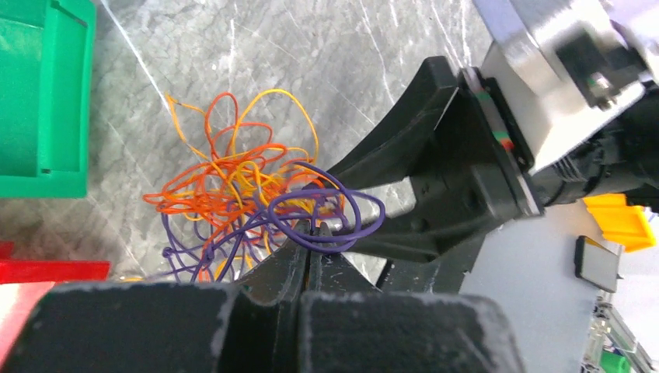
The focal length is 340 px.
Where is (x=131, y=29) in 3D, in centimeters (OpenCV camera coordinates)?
(-14.4, -11.6, 24.2)

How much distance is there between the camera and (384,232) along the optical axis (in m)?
0.176

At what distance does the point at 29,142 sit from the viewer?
208mm

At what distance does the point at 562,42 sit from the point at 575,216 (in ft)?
2.109

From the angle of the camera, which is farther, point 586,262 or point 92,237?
point 586,262

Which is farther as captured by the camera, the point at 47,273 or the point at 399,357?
the point at 47,273

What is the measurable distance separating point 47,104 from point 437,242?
8.93 inches

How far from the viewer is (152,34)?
0.249 meters

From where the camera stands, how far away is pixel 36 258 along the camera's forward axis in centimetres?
20.9

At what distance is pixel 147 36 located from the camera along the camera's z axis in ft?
0.812

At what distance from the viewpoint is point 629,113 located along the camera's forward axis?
0.157m

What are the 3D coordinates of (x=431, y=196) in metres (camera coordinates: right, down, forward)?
(0.051, 0.004, 0.166)

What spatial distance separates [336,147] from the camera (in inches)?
13.18

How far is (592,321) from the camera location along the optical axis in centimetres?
62.9

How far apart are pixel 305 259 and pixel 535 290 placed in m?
0.554

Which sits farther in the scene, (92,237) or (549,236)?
(549,236)

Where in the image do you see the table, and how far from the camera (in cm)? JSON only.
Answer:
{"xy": [311, 63], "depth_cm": 32.3}

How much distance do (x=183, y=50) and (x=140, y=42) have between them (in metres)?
0.029
